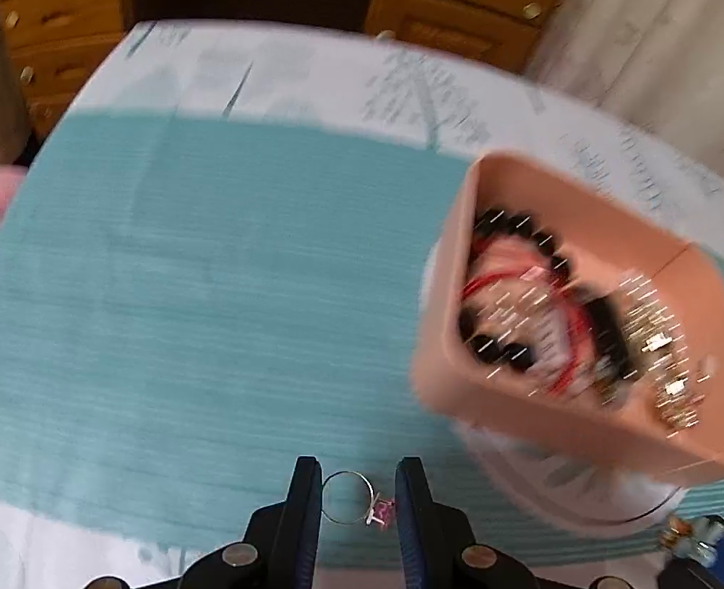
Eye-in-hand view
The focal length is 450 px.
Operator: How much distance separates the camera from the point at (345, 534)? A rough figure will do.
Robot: ~6 inches
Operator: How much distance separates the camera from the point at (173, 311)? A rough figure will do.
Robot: ~7 inches
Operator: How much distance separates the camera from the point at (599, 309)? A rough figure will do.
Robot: ~8 inches
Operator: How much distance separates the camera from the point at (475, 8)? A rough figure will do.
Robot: ~29 inches
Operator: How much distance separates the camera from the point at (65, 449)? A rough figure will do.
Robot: ~6 inches
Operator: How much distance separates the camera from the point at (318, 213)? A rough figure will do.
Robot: ~9 inches
